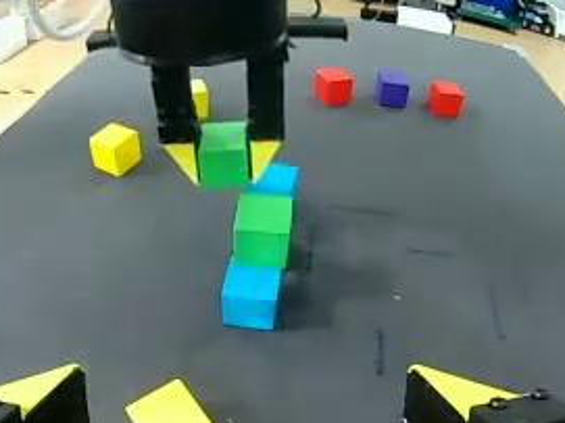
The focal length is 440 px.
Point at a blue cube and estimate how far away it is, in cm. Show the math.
Location: (251, 294)
Endpoints: (222, 292), (277, 299)
Span in pixels = sqrt((277 - 222)**2 + (299 - 292)**2) = 55 px
Real span ~ 3.0 cm
Distance = focal length * real span / span in pixels = 440 * 3.0 / 55 = 24.0 cm
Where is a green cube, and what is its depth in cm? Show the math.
Location: (263, 217)
Endpoints: (259, 265), (266, 196)
Span in pixels = sqrt((266 - 259)**2 + (265 - 196)**2) = 69 px
Real span ~ 3.8 cm
Distance = focal length * real span / span in pixels = 440 * 3.8 / 69 = 24.2 cm
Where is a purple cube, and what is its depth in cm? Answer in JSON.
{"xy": [395, 86], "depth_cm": 44.2}
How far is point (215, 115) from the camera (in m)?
0.432
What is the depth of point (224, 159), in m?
0.260
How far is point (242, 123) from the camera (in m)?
0.274
